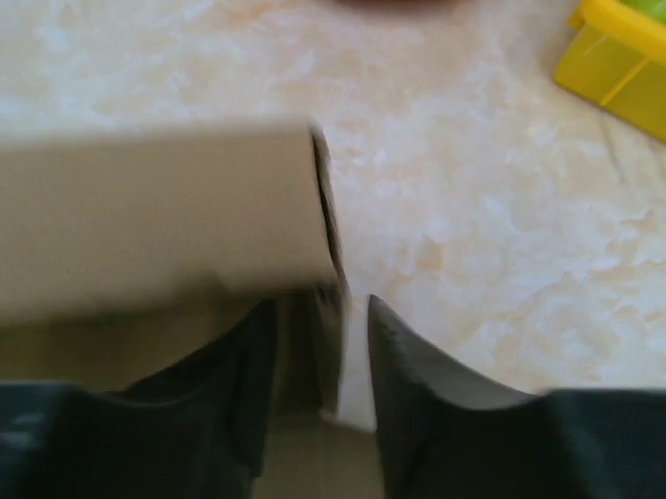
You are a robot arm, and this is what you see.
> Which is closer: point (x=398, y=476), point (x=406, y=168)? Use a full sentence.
Depth-wise, of point (x=398, y=476) and point (x=406, y=168), the nearer is point (x=398, y=476).
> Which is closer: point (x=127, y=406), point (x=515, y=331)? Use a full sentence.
Depth-wise, of point (x=127, y=406) and point (x=515, y=331), the nearer is point (x=127, y=406).
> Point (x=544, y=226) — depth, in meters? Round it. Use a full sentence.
The picture puts point (x=544, y=226) at a depth of 0.23 m.
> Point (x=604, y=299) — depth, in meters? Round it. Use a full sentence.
From the look of it, point (x=604, y=299) is 0.22 m from the camera.
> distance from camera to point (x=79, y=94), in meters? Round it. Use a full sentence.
Point (x=79, y=94) is at a depth of 0.23 m.
